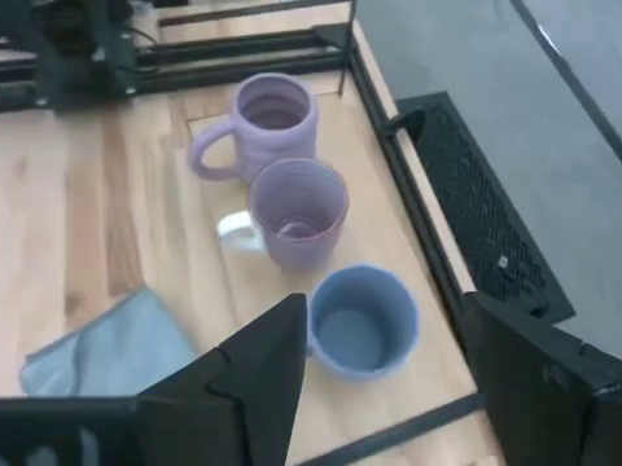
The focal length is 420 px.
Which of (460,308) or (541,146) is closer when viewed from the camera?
(460,308)

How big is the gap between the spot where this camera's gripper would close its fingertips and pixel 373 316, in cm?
29.8

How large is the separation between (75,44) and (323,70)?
1.014 ft

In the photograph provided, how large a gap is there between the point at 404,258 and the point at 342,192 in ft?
0.420

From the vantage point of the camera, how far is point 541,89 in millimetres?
1931

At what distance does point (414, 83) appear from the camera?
1.889 meters

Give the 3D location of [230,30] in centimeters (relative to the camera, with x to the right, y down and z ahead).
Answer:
(-12.5, -31.7, 66.8)

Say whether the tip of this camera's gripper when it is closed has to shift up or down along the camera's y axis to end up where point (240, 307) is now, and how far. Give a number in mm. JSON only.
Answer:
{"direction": "down", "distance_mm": 55}

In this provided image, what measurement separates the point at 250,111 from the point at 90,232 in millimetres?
240

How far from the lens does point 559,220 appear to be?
1.578 metres

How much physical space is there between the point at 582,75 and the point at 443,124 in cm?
156.7

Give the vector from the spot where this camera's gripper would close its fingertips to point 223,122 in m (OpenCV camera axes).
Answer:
(-0.103, -0.126, 0.304)

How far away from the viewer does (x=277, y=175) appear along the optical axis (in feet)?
1.245

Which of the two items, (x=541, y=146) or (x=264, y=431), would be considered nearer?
(x=264, y=431)

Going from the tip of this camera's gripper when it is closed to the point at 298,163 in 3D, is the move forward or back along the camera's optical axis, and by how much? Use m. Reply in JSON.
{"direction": "forward", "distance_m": 0.270}

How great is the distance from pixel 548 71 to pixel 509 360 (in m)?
2.383

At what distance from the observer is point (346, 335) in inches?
15.81

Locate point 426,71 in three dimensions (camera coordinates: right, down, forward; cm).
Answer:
(54.6, -75.9, 193.9)

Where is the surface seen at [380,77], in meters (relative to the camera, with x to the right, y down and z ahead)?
(0.104, -0.233, 0.621)

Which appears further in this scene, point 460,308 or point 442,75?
point 442,75

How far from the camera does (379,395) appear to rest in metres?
0.392

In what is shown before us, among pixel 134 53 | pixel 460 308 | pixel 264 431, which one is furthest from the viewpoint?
pixel 134 53

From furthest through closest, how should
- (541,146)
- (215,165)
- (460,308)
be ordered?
(541,146)
(215,165)
(460,308)

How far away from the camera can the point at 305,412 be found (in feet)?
1.259

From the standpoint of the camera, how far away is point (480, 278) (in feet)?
2.552

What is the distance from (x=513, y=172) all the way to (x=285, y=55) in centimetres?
136.2

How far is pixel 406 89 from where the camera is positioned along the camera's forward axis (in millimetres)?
1862
